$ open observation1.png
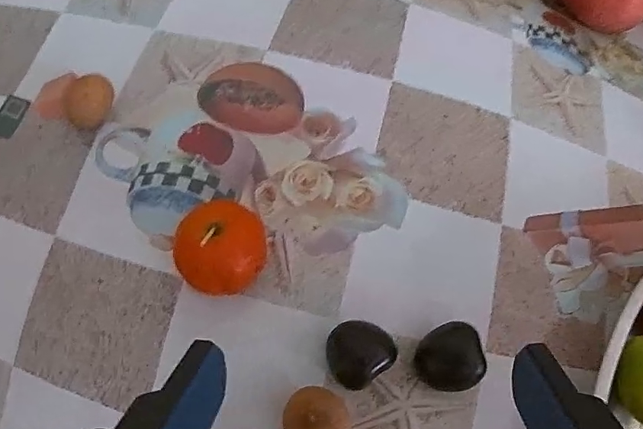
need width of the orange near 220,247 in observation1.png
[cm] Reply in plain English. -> roughly 3.6 centimeters
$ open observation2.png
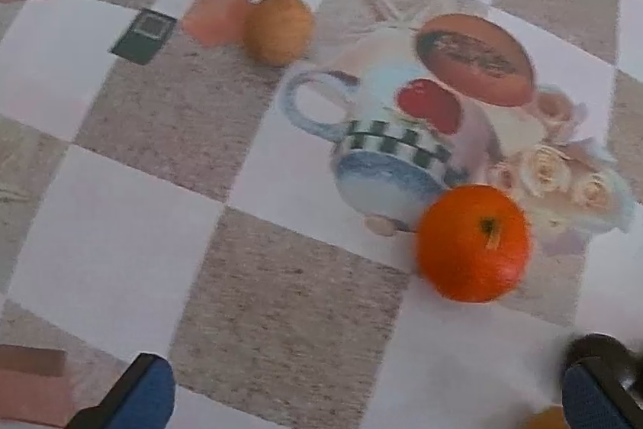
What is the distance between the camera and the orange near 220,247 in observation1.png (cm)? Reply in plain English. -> I'd estimate 16.5 centimeters.
